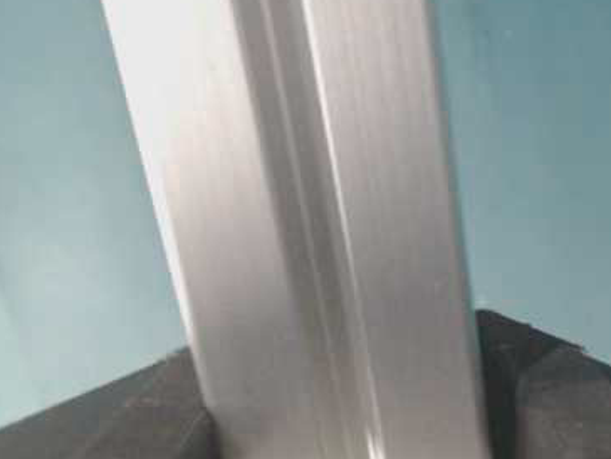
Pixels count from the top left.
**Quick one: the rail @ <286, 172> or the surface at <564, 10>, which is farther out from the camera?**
The surface at <564, 10> sits farther back.

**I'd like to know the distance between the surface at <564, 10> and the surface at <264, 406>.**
Roughly 30.9cm in a straight line.

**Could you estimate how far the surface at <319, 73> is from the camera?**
Approximately 10.5cm.

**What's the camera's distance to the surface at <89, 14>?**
Roughly 40.5cm.

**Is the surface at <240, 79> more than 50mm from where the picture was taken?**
Yes.

